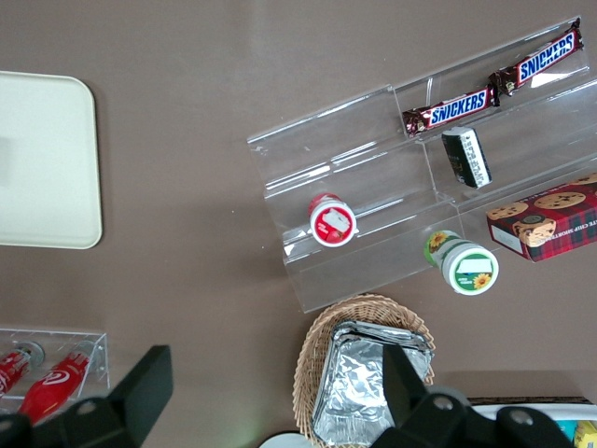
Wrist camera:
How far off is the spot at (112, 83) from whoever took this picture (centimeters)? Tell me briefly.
It's 54.2 centimetres away.
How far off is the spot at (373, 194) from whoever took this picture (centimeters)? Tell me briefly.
It's 59.0 centimetres away.
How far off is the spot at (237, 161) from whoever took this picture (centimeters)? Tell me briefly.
It's 57.3 centimetres away.
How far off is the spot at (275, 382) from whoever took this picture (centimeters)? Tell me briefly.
It's 67.0 centimetres away.
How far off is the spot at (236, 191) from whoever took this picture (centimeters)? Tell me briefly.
It's 58.6 centimetres away.
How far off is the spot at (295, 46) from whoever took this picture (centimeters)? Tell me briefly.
It's 53.4 centimetres away.
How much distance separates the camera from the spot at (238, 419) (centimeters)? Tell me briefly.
Close to 68.2 centimetres.
